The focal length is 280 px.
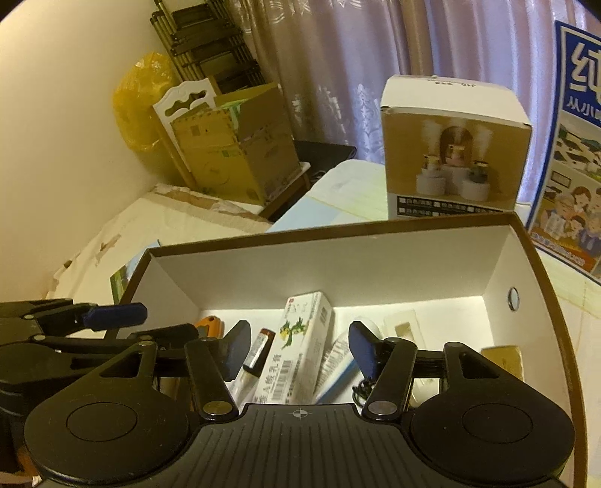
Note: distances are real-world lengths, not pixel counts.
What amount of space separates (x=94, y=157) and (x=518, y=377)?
161.9 cm

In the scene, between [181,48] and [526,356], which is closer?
[526,356]

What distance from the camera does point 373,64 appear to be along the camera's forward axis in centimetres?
101.5

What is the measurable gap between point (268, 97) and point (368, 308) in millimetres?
862

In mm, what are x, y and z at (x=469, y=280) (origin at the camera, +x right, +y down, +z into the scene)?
(163, 20, 235)

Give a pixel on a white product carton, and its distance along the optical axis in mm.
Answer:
[455,145], 191 mm

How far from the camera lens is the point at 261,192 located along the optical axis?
3.292 ft

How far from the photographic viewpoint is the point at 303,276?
0.257 meters

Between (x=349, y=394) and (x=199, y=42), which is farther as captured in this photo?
(x=199, y=42)

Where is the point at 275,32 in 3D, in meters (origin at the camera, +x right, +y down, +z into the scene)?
(-0.129, -1.207, 1.129)

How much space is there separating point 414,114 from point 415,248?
0.356 ft

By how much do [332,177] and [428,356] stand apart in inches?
16.19

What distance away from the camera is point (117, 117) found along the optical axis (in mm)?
1027

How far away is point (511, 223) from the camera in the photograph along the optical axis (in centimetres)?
17.5

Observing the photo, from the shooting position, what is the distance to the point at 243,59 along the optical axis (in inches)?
53.33

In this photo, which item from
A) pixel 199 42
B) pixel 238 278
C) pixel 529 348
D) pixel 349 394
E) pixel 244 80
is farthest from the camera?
pixel 244 80

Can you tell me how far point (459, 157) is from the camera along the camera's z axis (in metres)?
0.196

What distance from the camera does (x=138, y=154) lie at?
49.20 inches
